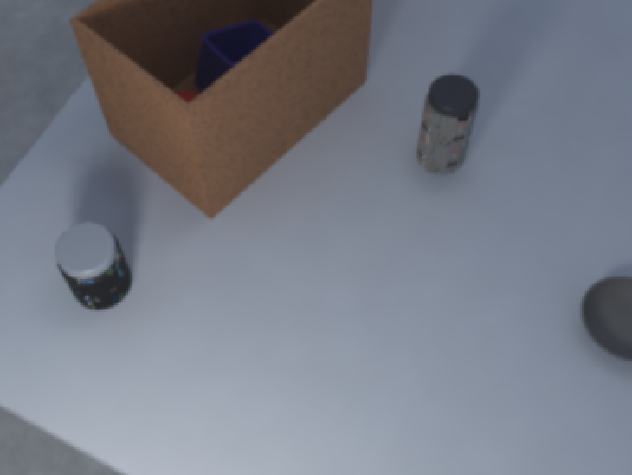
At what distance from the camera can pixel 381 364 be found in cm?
91.3

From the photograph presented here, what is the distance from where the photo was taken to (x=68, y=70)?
2137mm

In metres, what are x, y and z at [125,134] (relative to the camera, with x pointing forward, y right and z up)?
(1.019, -0.246, 0.133)

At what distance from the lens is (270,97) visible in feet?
3.054

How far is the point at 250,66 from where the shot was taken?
853 mm

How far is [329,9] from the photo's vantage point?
0.911 meters

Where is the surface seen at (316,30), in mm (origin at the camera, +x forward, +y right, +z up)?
(916, 0, 238)

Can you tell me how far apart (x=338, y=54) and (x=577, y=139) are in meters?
0.329

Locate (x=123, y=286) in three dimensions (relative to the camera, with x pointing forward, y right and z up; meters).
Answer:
(0.929, -0.224, -0.058)

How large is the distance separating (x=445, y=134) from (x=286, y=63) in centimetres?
20.6

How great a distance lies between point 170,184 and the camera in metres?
1.026

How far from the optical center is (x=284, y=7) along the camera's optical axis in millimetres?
1113

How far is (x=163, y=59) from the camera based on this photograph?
1048mm

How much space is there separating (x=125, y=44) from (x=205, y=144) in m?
0.199

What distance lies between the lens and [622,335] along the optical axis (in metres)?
0.928
